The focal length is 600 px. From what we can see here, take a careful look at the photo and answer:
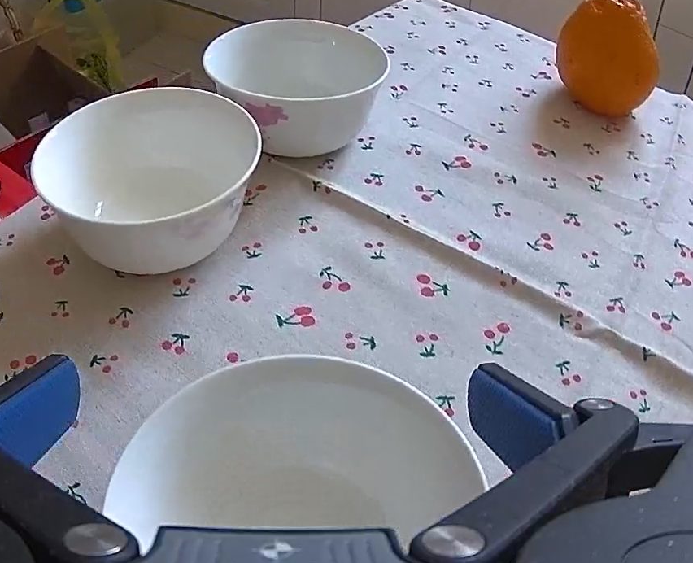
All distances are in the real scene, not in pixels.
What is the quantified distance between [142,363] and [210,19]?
5.043 feet

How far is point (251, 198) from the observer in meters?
0.329

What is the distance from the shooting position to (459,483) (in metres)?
0.171

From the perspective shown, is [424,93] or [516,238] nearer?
[516,238]

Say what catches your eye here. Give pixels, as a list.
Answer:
- bowl [296,448]

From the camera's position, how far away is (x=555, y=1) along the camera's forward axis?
3.260 feet

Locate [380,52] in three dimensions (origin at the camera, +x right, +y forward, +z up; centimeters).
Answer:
(2.3, 35.1, 13.8)

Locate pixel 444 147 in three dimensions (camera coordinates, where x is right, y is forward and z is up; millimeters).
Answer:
(63, 374, 83)

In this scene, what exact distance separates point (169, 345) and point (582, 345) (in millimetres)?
192

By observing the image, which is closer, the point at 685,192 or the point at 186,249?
the point at 186,249

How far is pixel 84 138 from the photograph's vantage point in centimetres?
29.3

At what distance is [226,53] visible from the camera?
1.159ft

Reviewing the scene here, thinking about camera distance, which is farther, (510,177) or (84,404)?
(510,177)

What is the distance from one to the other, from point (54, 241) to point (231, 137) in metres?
0.112

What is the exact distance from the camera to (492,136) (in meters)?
0.390

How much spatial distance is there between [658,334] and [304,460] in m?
0.197

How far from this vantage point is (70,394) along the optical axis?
0.124 meters

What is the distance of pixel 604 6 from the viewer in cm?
36.8
